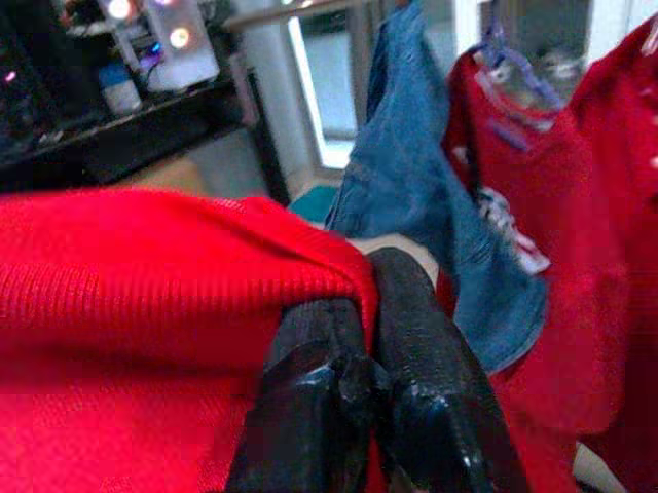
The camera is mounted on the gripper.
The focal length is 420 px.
What's the depth to the spot at pixel (57, 326)? Report lengths in mm. Format: JSON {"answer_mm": 77}
Quick one: depth of the spot at pixel (94, 344)? Report lengths in mm. Format: JSON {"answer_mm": 81}
distance camera the spot at pixel (386, 279)
Report lengths in mm. Format: JSON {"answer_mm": 78}
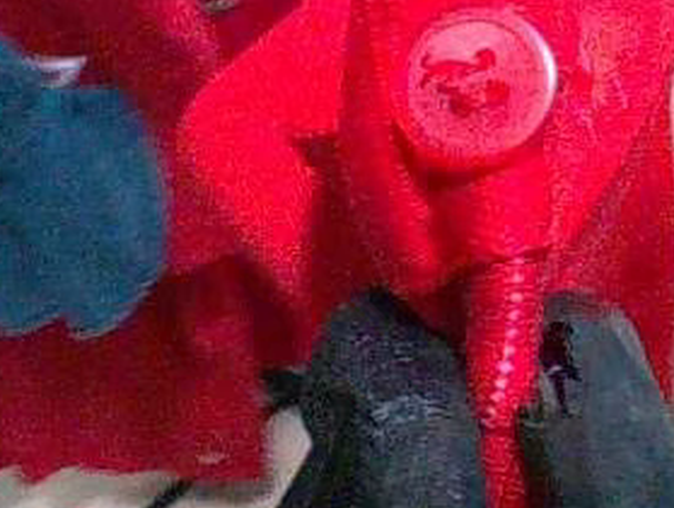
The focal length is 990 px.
What's the depth to the spot at pixel (491, 260)? Report lengths in mm. Format: JSON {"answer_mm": 72}
Quick one: depth of the spot at pixel (324, 235)? Report lengths in mm. Format: JSON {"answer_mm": 98}
distance camera the spot at pixel (402, 134)
Report lengths in mm. Format: JSON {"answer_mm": 75}
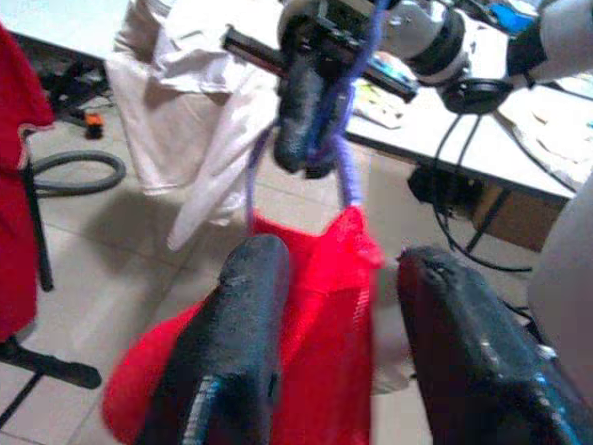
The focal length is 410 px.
What's the depth to the spot at pixel (263, 256)? Report lengths in mm. Format: JSON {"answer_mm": 87}
Quick one: depth of the spot at pixel (560, 38)? Report lengths in mm. Format: JSON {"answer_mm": 305}
distance camera the spot at pixel (124, 276)
Report lengths in mm. Format: JSON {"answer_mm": 1162}
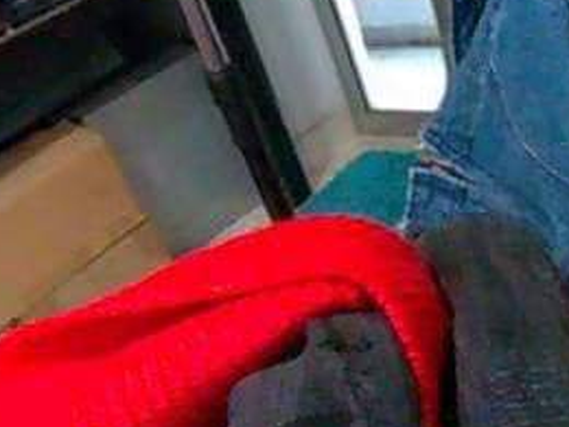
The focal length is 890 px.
What's the depth to the spot at pixel (237, 377)? Report lengths in mm. Format: JSON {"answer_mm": 77}
Quick one: depth of the spot at pixel (149, 303)? Report lengths in mm. Format: JSON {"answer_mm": 86}
distance camera the spot at pixel (489, 393)
Report lengths in mm. Format: JSON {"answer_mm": 66}
